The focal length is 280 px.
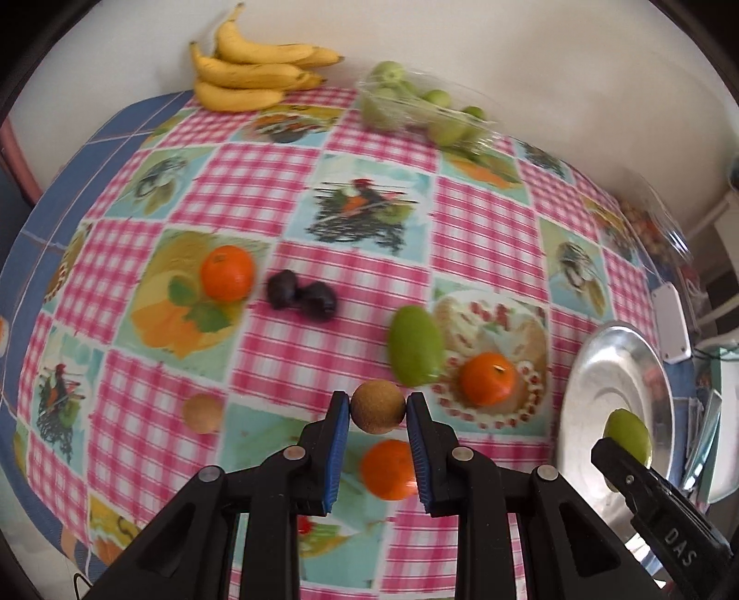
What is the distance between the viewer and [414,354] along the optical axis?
0.163 metres

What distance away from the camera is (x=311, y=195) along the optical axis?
0.232 metres

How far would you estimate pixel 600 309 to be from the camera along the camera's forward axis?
245 mm

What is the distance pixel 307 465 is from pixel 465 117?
0.342 m

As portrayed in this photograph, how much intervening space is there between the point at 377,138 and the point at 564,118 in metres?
0.326

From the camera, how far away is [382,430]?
119 mm

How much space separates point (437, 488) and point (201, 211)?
0.272 metres

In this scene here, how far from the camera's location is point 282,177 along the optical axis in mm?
235

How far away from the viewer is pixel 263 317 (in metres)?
0.188

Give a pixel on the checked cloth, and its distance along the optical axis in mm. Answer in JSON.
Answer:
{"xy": [370, 259], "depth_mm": 216}

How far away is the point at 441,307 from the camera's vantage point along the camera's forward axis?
0.210 meters

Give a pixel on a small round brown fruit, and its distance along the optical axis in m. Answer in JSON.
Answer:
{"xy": [378, 406], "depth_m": 0.116}

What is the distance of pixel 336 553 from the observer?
137 millimetres

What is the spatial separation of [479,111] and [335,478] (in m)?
0.429

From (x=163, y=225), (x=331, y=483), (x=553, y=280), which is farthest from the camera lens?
(x=553, y=280)

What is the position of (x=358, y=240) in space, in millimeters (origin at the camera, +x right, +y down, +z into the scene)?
(-13, -68, 221)

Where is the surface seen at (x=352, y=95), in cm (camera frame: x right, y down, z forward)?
(-3.3, -34.2, 31.9)

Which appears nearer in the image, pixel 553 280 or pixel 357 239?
pixel 357 239

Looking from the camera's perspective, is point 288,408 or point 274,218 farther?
point 274,218
